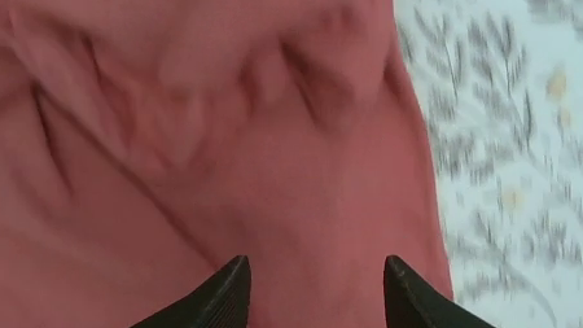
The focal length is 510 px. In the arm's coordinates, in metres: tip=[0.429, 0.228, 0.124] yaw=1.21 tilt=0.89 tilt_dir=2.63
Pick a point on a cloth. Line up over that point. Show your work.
Cloth: pixel (157, 83)
Where the gripper would land: (280, 242)
Gap right in the picture ≈ -0.056 m
Gap up in the picture ≈ 0.071 m
Picture right, in the arm's axes = (cos(yaw), sin(yaw)) = (cos(1.21), sin(1.21)) = (0.353, 0.936)
Picture up, in the arm's axes = (-sin(yaw), cos(yaw)) = (-0.936, 0.353)
Move = gap right * picture right + gap up * picture up = -0.056 * (0.353, 0.936) + 0.071 * (-0.936, 0.353) = (-0.086, -0.027) m
Target = tip + move = (0.429, 0.228) + (-0.086, -0.027) = (0.343, 0.201) m
Length of the move = sqrt((-0.086)^2 + (-0.027)^2) = 0.090 m
Lined up before moving (within 0.02 m)? 0.090 >= 0.02, so no
